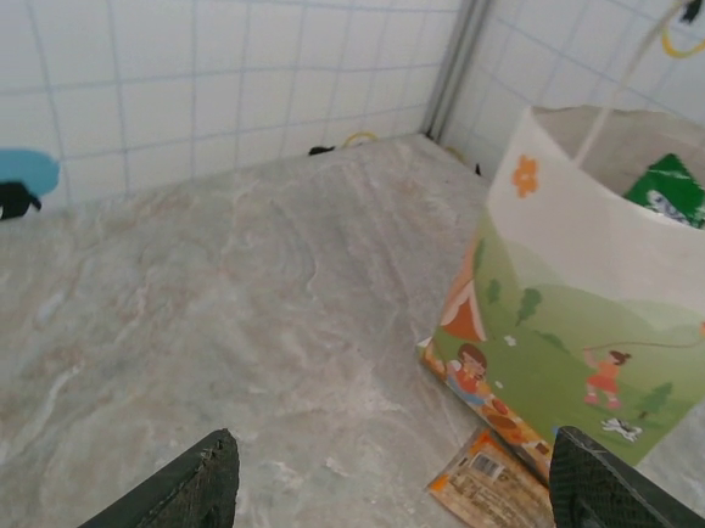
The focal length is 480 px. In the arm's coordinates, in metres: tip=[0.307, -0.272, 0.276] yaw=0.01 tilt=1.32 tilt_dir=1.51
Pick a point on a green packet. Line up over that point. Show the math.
Green packet: at (667, 190)
Going straight down, the gripper lands: below the picture
Offset right in the picture ≈ 0.203 m
Offset up in the picture ≈ 0.237 m
Picture right, in the arm's axes = (cos(yaw), sin(yaw)) = (cos(0.01), sin(0.01)) = (1.000, 0.010)
Picture up, in the arm's axes = (-sin(yaw), cos(yaw)) = (-0.010, 1.000)
Move = offset right × picture right + offset up × picture up = 0.203 × (1.000, 0.010) + 0.237 × (-0.010, 1.000) = (0.201, 0.239) m
Target = tip + move = (0.307, -0.272) + (0.201, 0.239) = (0.508, -0.033) m
Distance to move = √(0.201² + 0.239²) = 0.312 m
Lined up to begin with (within 0.02 m)? 0.312 ≥ 0.02, so no
